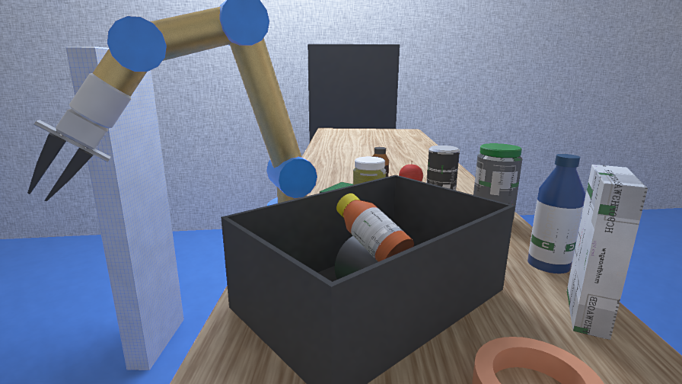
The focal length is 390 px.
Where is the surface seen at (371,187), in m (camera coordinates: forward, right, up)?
(0.598, 0.046, 0.008)

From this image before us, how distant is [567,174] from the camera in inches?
21.37

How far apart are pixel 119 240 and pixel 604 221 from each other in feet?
5.047

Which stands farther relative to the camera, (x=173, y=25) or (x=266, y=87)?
(x=266, y=87)

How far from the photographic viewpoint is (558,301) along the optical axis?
503mm

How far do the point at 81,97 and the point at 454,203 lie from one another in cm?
55.0

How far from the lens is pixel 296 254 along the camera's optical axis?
531mm

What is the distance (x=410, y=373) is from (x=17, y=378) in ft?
6.350

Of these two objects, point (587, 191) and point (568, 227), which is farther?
point (568, 227)

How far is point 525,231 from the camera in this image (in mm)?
724

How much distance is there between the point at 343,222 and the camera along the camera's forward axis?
0.577 m

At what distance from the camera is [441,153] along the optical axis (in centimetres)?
82.7

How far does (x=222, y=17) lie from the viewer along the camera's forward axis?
0.590 m

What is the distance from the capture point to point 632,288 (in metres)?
2.289

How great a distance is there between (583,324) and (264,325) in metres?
0.353

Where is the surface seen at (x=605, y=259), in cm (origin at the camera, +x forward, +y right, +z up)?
(41.1, 27.7, -7.1)
